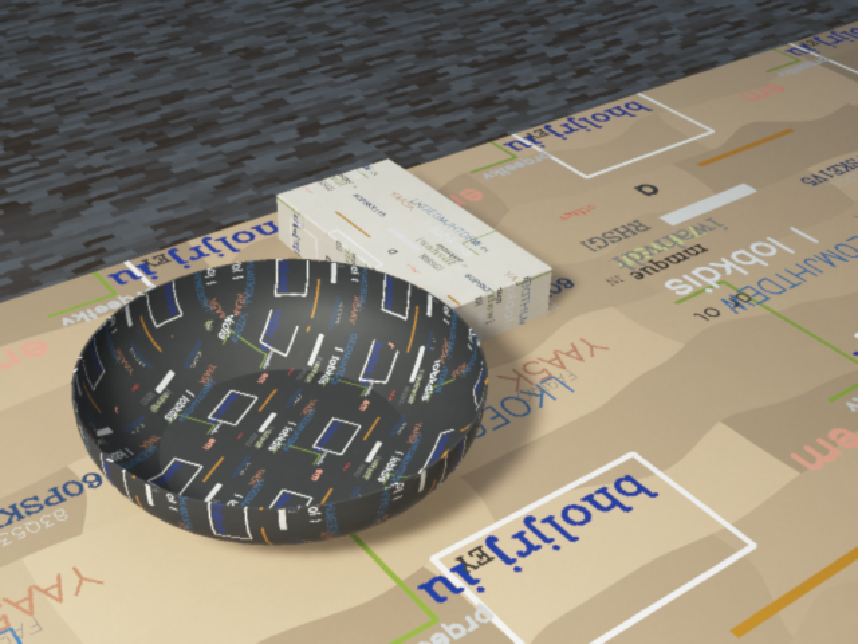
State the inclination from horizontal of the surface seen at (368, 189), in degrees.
0°.

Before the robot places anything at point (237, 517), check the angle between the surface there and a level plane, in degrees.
87°.

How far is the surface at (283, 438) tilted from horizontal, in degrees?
0°.

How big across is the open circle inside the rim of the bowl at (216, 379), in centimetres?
19.8 cm.

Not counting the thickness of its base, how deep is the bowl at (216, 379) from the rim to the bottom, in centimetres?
4.9 cm.

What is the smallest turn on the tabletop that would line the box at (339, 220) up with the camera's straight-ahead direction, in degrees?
39°.

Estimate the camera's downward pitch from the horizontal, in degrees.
35°.

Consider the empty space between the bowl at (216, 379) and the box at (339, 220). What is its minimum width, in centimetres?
0.9 cm.

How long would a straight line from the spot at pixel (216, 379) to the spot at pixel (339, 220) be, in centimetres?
14.0 cm.

